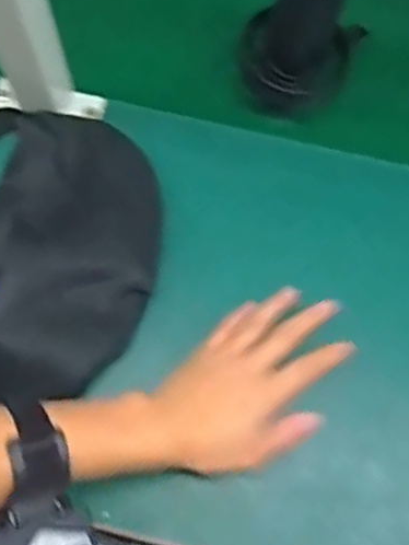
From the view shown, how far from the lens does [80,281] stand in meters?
0.551

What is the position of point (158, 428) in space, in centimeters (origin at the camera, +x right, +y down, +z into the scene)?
(-3.0, 10.1, 48.7)

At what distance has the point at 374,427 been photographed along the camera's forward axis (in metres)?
0.602

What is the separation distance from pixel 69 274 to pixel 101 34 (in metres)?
0.508

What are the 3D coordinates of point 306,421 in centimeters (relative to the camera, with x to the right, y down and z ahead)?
(7.5, 10.8, 53.5)

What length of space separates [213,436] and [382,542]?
16.0cm

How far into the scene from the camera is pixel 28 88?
0.618m

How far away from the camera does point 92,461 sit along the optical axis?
470 mm

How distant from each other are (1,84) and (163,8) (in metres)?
0.358

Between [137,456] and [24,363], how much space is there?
11.1 centimetres

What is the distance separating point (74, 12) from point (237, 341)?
1.876 feet

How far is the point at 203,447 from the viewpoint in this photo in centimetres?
49.5

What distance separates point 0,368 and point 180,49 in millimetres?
581

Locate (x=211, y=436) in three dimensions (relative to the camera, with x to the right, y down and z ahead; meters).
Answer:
(0.005, 0.109, 0.498)

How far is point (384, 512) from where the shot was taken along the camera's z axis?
21.86 inches

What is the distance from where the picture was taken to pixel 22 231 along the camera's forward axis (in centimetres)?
53.1

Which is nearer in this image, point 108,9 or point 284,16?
point 284,16

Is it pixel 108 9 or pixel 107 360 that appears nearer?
pixel 107 360

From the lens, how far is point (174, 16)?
0.948 m

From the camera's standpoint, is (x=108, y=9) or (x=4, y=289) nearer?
(x=4, y=289)

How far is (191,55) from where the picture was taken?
3.154 feet
